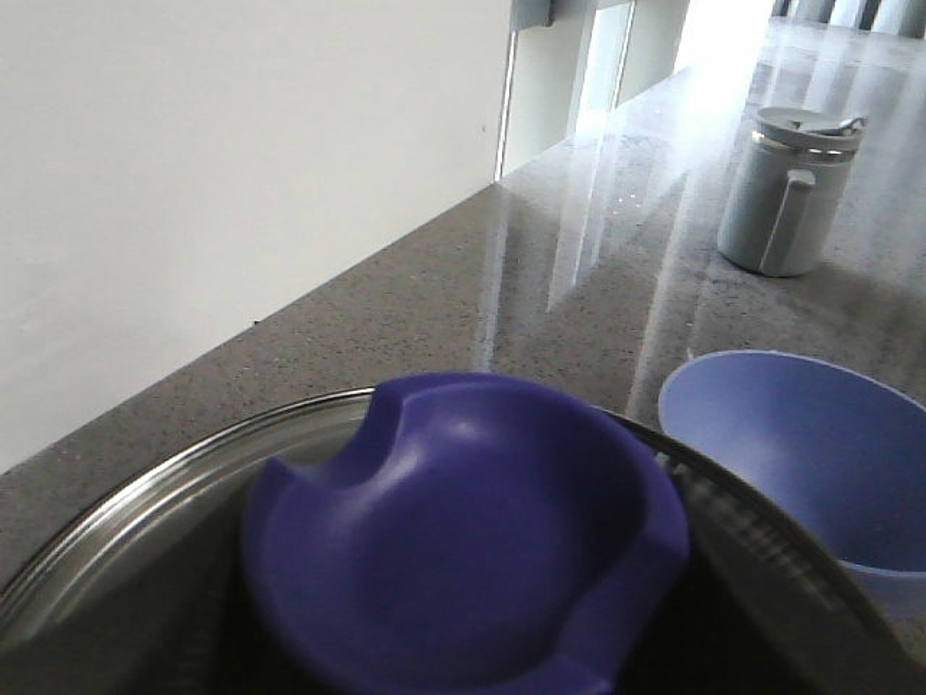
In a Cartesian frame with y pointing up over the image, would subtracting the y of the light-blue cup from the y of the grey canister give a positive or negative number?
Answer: positive
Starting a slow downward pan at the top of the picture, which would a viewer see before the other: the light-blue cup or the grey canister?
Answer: the grey canister
